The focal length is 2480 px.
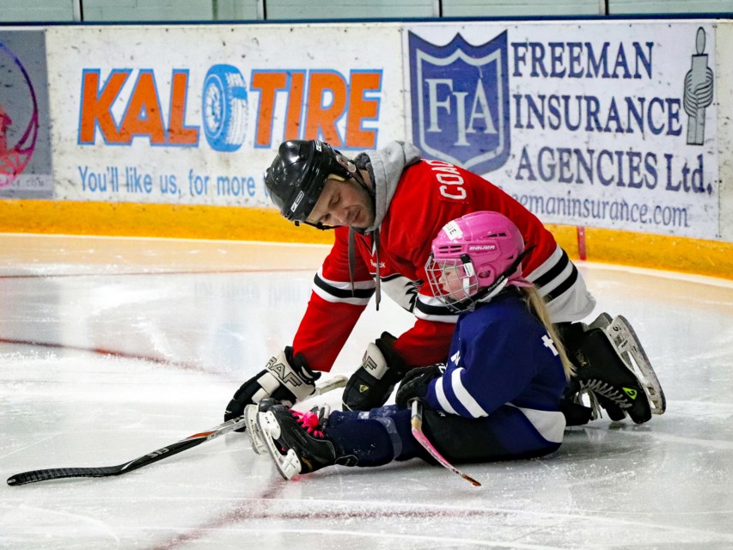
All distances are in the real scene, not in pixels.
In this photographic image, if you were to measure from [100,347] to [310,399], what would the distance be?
6.15 ft

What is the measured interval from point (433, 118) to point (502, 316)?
7.93m

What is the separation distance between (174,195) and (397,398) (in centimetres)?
901

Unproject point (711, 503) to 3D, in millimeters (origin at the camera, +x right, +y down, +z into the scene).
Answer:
(840, 555, 6018)

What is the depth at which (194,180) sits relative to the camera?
50.8 ft

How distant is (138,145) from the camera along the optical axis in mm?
15714

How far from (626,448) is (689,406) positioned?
0.89 metres

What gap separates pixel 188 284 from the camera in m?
12.5

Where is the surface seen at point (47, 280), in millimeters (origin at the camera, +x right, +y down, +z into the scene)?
(-1645, 29, 12793)

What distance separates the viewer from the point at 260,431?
6.61 metres

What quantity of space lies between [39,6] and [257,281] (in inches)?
181

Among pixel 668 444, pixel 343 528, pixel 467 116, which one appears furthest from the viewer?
pixel 467 116

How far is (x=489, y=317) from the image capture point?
6240mm

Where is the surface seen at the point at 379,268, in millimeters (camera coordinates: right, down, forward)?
(37, -19, 7187)

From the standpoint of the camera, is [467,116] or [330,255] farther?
[467,116]

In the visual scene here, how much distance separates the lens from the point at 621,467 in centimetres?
664

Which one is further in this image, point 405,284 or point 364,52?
point 364,52

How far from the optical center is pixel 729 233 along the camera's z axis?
38.9ft

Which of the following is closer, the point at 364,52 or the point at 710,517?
the point at 710,517

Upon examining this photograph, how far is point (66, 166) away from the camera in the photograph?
16045 millimetres

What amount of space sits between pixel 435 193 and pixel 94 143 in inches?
372

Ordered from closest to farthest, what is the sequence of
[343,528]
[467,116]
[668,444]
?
[343,528]
[668,444]
[467,116]

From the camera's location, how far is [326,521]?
19.4 ft
